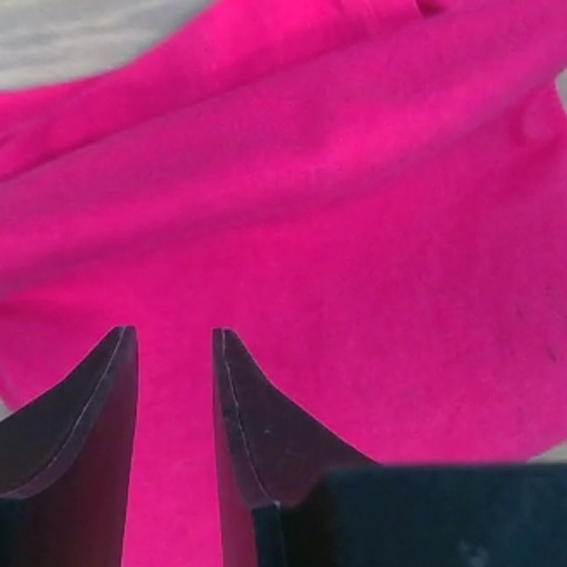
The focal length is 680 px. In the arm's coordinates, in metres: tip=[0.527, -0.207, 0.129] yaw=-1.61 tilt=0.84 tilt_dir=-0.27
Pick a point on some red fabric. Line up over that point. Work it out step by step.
Red fabric: at (332, 175)
Spot straight below the gripper: (122, 298)
Gap right in the image ~ 0.061 m
Gap up in the image ~ 0.040 m
Image right, in the arm's axes = (cos(yaw), sin(yaw)) = (cos(-1.61), sin(-1.61)) = (-0.039, -0.999)
Image up, in the arm's axes = (-sin(yaw), cos(yaw)) = (0.999, -0.039)
Move = gap right * image right + gap up * image up = 0.061 * (-0.039, -0.999) + 0.040 * (0.999, -0.039) = (0.038, -0.062) m
New position = tip + move = (0.527, -0.207) + (0.038, -0.062) = (0.565, -0.269) m
Length of the move = sqrt(0.038**2 + (-0.062)**2) = 0.073 m
Lined up already (within 0.02 m)? 0.073 >= 0.02, so no
